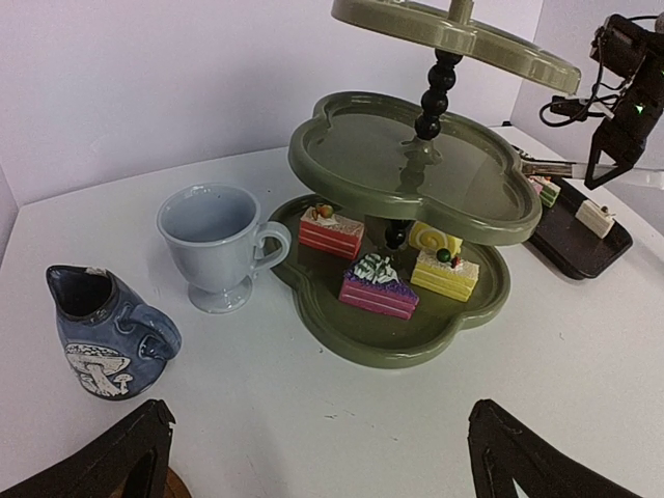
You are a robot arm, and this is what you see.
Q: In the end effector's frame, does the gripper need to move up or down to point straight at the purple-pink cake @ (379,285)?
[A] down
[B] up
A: A
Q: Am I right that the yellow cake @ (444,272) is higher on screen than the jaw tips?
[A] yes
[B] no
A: A
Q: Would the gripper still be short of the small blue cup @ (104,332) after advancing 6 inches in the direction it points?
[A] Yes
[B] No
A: B
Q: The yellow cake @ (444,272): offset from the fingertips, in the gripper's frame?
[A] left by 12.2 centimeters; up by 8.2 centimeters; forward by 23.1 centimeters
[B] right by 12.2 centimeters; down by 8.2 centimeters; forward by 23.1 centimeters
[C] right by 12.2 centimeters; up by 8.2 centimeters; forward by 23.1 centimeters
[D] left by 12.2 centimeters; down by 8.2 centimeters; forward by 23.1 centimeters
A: B
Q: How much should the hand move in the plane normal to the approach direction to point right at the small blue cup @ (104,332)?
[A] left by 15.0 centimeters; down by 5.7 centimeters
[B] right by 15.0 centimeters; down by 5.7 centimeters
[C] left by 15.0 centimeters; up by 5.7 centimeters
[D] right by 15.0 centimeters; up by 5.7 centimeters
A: A
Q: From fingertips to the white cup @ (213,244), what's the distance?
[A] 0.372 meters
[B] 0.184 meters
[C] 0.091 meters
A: B
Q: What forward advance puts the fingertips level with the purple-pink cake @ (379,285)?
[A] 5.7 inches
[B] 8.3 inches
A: B
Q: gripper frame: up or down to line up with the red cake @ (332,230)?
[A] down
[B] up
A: A
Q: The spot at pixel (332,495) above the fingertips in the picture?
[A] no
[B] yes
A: A
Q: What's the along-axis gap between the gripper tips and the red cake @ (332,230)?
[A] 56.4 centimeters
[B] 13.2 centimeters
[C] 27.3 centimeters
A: C
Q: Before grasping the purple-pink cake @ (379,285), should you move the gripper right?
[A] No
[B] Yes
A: B
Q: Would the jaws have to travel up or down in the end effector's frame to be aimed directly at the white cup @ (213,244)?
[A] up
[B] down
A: B
